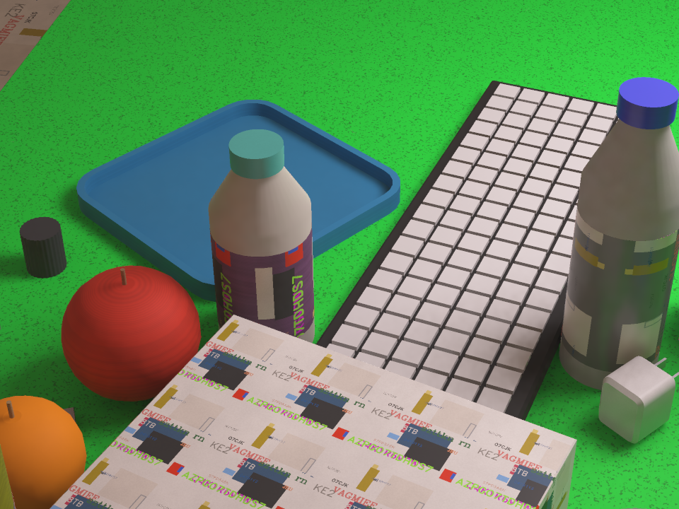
Operator: How far away does the surface at <641, 108> sit from the point where this was shot?
Robot: Roughly 0.662 m from the viewpoint.
Operator: What's the depth to the cap at pixel <43, 247>?
Robot: The cap at pixel <43, 247> sits about 0.834 m away.
Operator: Is the surface at <222, 478> nearer to the camera than the keyboard at pixel <481, 254>, or the other way round?
Robot: That's the surface at <222, 478>.
Operator: How far off is the plug at pixel <637, 398> from whoever took this picture?
Robot: 0.708 m from the camera.
Operator: Checking: how far is the tray at pixel <193, 165> from my camera right now?
Robot: Roughly 0.945 m from the viewpoint.
